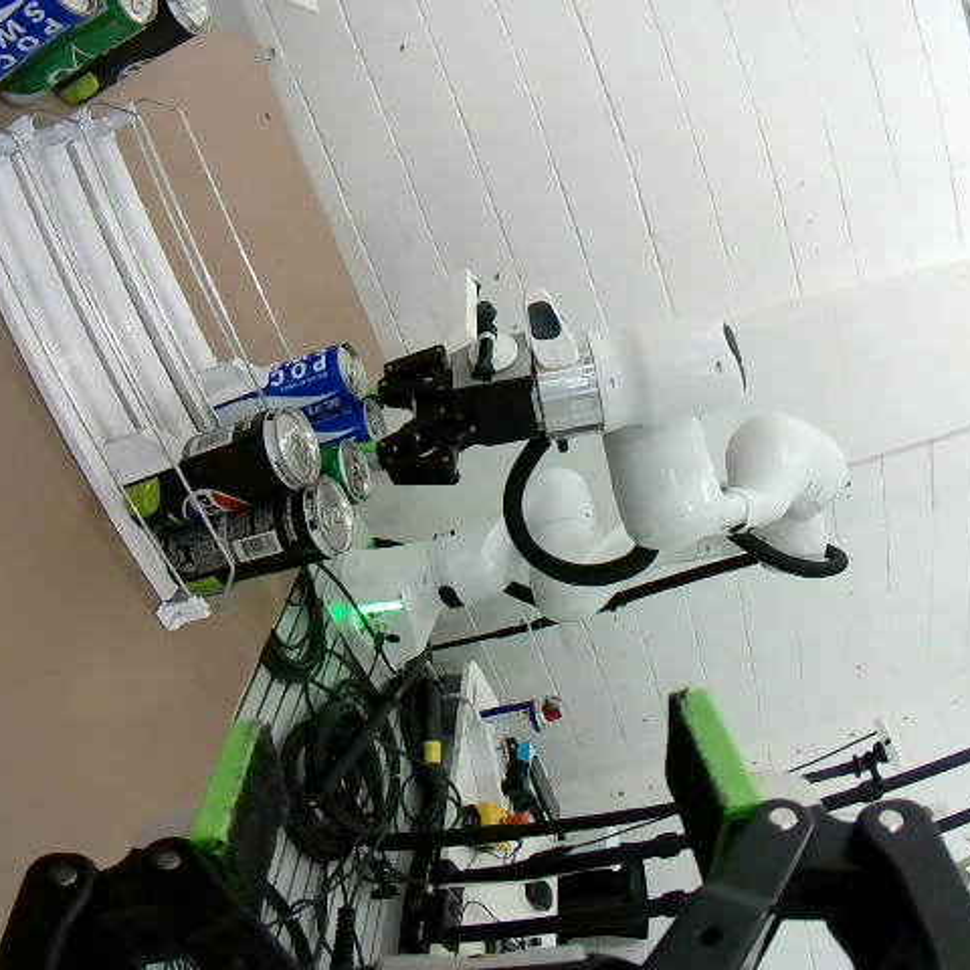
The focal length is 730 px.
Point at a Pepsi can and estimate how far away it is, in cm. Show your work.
Pixel: (251, 459)
Opposite edges: (210, 431), (236, 510)
Span in the image = sqrt((236 - 210)**2 + (510 - 431)**2) = 83 px
Real span ~ 5.4 cm
Distance = focal length * real span / span in the image = 730 * 5.4 / 83 = 47.5 cm
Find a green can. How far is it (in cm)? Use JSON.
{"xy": [104, 29], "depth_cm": 37.7}
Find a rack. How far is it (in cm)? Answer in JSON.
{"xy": [77, 207], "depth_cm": 47.2}
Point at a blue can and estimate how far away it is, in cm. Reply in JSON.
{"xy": [5, 31], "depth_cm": 30.4}
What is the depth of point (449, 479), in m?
0.61
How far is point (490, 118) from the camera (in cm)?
175.6
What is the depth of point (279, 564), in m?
0.49
